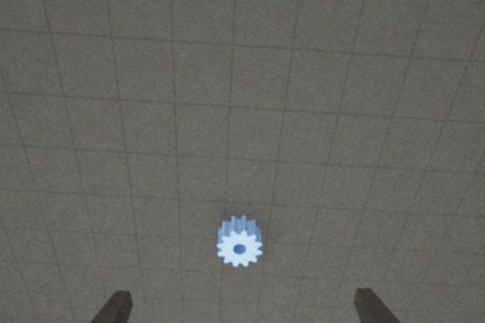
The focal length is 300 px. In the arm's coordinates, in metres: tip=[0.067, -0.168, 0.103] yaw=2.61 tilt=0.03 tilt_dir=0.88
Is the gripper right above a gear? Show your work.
Gear: at (239, 235)
Spot straight below the gripper: (241, 153)
Gap right in the image ≈ -0.001 m
Gap up in the image ≈ -0.049 m
Image right, in the arm's axes = (cos(yaw), sin(yaw)) = (cos(2.61), sin(2.61)) = (-0.862, 0.507)
Image up, in the arm's axes = (-sin(yaw), cos(yaw)) = (-0.507, -0.862)
Move = gap right · image right + gap up · image up = -0.001 · (-0.862, 0.507) + (-0.049) · (-0.507, -0.862) = (0.026, 0.042) m
Goal = tip + move = (0.067, -0.168) + (0.026, 0.042) = (0.093, -0.126) m
Distance to move = √(0.026² + 0.042²) = 0.049 m
Lined up (within 0.02 m)? 0.049 ≥ 0.02, so no
